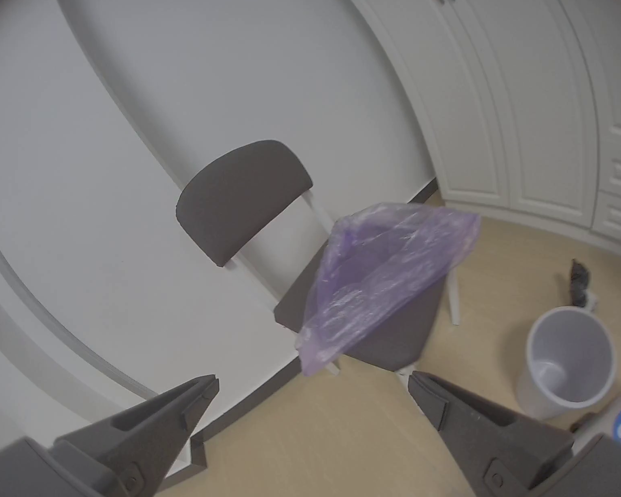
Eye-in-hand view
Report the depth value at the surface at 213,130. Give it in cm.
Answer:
74.5
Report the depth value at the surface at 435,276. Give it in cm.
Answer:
32.5
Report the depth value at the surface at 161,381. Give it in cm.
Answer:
57.2
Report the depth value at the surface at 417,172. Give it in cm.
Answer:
125.0
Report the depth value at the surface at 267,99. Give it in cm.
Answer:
80.3
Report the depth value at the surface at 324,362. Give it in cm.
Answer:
30.5
